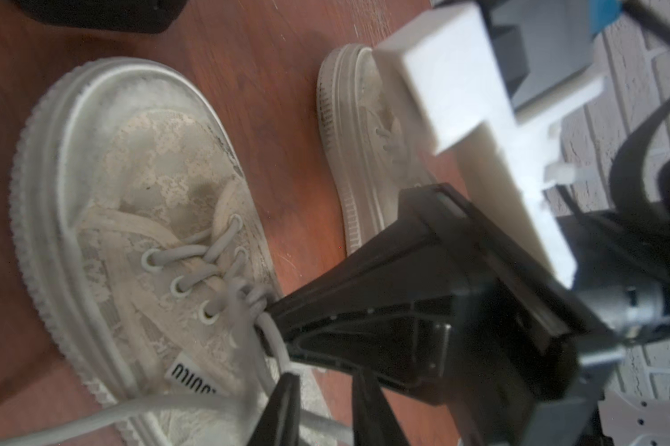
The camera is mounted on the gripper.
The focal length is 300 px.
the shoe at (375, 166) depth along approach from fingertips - 19 cm.
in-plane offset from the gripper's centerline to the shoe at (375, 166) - Right by 4 cm and up by 0 cm.
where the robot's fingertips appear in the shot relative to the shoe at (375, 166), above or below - Below.
